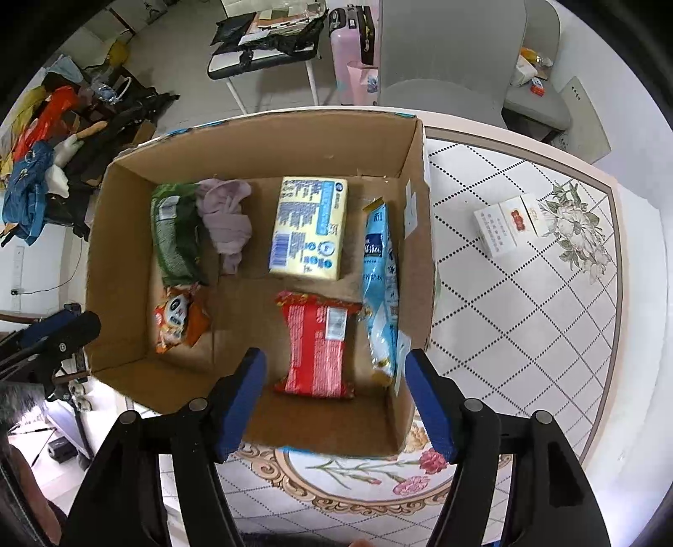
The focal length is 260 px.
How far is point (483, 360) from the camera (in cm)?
25.0
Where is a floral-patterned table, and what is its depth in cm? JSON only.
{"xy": [525, 294], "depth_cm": 24.7}
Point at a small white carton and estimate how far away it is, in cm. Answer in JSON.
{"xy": [509, 224], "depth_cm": 24.5}
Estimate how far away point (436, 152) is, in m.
0.26
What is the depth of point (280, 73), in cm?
106.3
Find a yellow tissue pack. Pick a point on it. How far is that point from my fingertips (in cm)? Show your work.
Where the fingertips would meet: pixel (336, 356), depth ~ 12.9 cm
Yellow tissue pack: pixel (309, 227), depth ~ 21.9 cm
Forward = object depth - fingertip depth = 21.9 - 12.9 = 9.0 cm
Right of the fingertips ~ -2.2 cm
Down from the fingertips ~ -8.6 cm
Distance = sqrt(forward**2 + right**2 + down**2) = sqrt(9.0**2 + (-2.2)**2 + (-8.6)**2) = 12.6 cm
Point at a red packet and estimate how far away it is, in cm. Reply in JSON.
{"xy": [319, 344], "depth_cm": 23.0}
